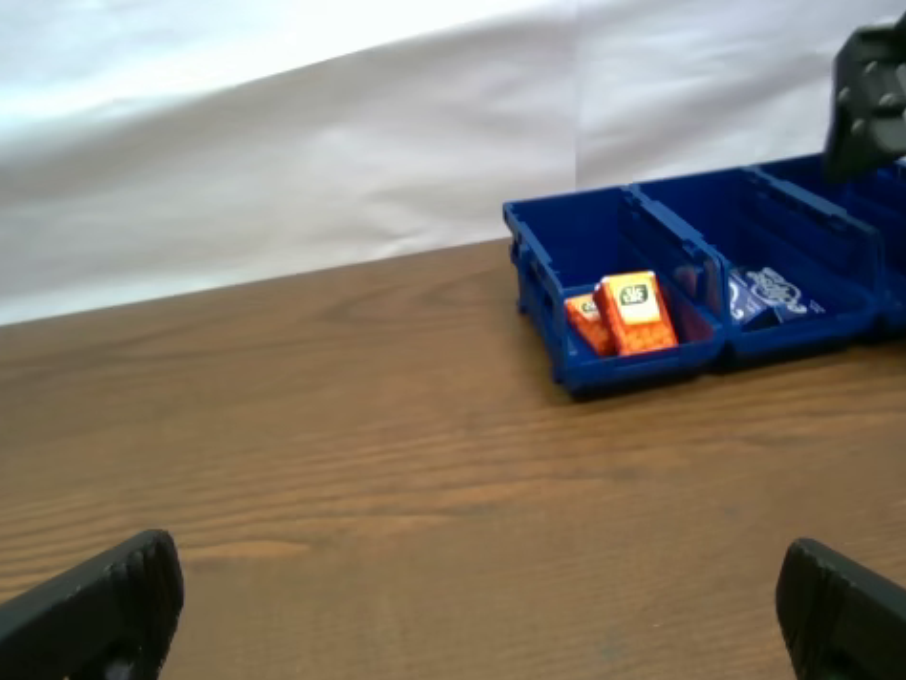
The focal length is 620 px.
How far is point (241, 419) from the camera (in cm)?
42.1
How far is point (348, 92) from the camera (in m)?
0.54
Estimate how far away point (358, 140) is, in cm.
55.7
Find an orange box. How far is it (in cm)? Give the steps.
Position in the image: (629, 302)
Endpoints: (621, 276), (646, 350)
Size in the image = sqrt((646 - 621)^2 + (350 - 276)^2) = 78 px
Physical size ≈ 5.2 cm
Depth = focal length * physical size / size in the image = 620 * 5.2 / 78 = 41.3 cm
